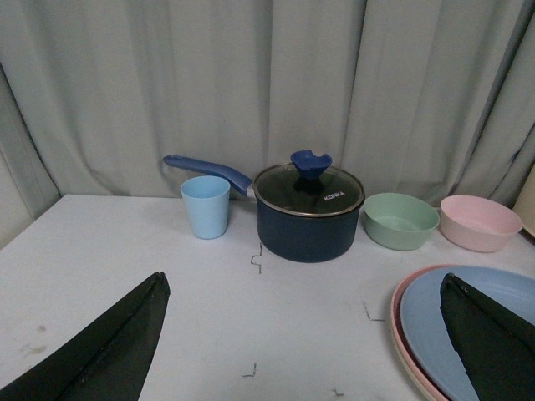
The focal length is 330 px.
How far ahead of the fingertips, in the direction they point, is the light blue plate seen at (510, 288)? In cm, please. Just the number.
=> 23.2
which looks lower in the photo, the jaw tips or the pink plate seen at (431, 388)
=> The pink plate seen at (431, 388)
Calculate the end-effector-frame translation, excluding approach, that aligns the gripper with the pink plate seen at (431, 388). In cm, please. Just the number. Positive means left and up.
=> -14.5, -23.3
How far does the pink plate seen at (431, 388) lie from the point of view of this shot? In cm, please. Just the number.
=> 30.8
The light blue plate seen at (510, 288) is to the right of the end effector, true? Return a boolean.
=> True
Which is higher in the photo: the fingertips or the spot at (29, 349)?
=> The fingertips
